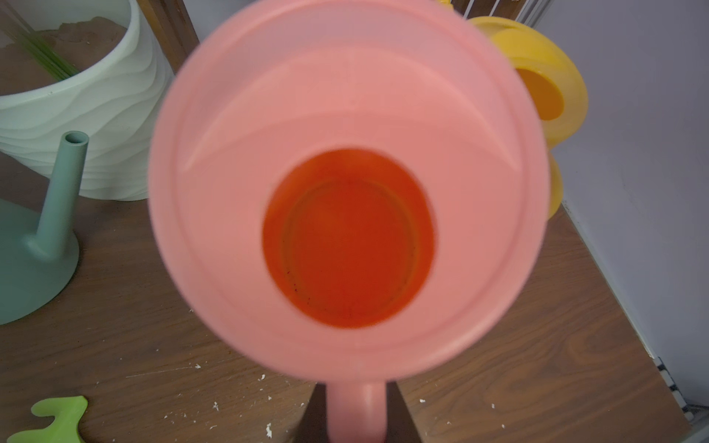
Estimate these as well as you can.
depth of the spot at pixel x=581, y=260
Report lengths in inches. Return JSON. -> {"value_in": 18.6}
distance camera the spot at pixel x=561, y=214
Report lengths in inches. Return JSON. -> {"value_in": 20.2}
Looking at this photo, what's the depth of the spot at pixel x=492, y=427? Report lengths in inches. Return JSON. -> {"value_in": 13.3}
How far is the spot at pixel x=345, y=419 from me, looking through this camera? Report lengths in inches. Return JSON. -> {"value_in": 2.4}
From where this photo was taken, how far away is the spot at pixel x=120, y=404? Report lengths in inches. Return JSON. -> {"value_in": 10.6}
In this picture, how far from the camera is the spot at pixel x=75, y=133? Report lengths in inches. Return JSON. -> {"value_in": 8.8}
For this image, is the spot at pixel x=105, y=352 less than 4.5 inches away from the camera? Return JSON. -> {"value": false}
